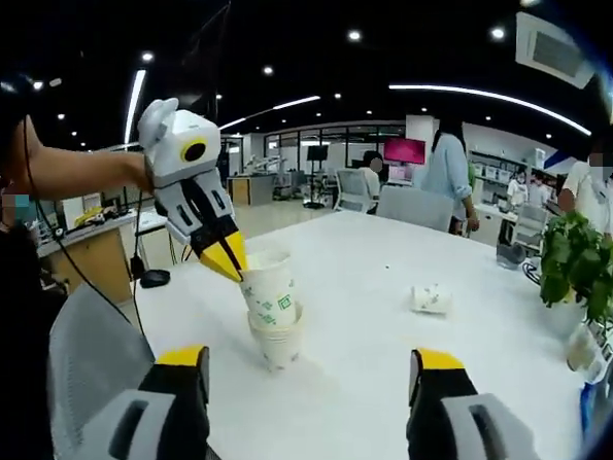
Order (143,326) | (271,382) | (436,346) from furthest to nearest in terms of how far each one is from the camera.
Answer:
1. (143,326)
2. (436,346)
3. (271,382)

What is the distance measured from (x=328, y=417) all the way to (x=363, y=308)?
0.256 m

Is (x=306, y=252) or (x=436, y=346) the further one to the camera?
(x=306, y=252)

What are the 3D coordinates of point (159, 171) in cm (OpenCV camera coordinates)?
(-13.8, -5.8, 16.5)

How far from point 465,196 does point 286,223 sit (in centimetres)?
306.2

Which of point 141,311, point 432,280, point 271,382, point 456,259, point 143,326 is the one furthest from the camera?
point 456,259

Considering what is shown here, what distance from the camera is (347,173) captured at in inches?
91.27

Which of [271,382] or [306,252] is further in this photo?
[306,252]

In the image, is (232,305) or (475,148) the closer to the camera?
(232,305)

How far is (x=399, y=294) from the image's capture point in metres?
0.464

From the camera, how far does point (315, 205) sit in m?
5.038

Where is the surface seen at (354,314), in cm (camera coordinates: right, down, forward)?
(9.8, 16.9, 40.5)

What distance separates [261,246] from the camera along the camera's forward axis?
2.465 feet

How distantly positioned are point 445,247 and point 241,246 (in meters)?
0.849

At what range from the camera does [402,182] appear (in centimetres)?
287.5

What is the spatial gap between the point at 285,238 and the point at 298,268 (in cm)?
25.3

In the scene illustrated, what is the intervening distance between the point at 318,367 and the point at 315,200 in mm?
5336

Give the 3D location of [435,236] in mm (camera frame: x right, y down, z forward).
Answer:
(617, 19, 912)

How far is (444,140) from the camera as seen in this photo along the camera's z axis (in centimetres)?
110.7

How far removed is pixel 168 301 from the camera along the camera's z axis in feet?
1.382

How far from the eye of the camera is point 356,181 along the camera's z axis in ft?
7.459

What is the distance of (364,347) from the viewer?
31.7 centimetres

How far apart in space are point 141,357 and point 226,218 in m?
0.289
